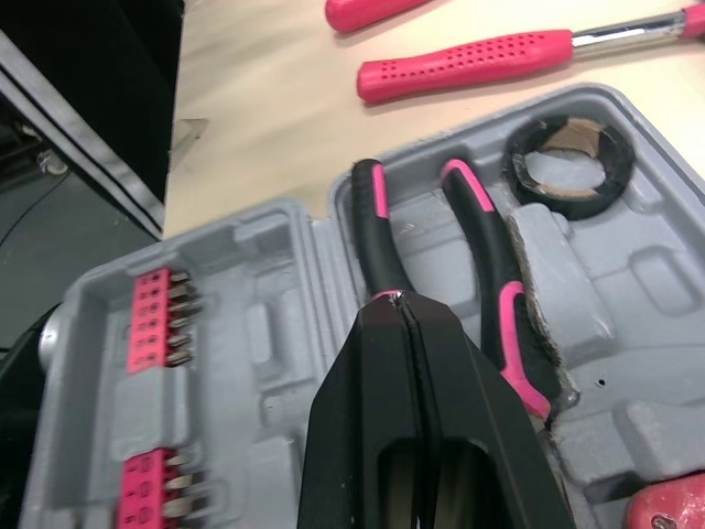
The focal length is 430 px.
distance camera point 240,262
Tell me briefly. Answer: Somewhere near 0.195 metres.
Point to the tape roll. Answer: 567,168
How far off is point 329,277 from whoever took this picture? Tell me briefly. Answer: 0.168 metres from the camera.
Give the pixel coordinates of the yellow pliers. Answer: I don't see the yellow pliers anywhere in the frame.
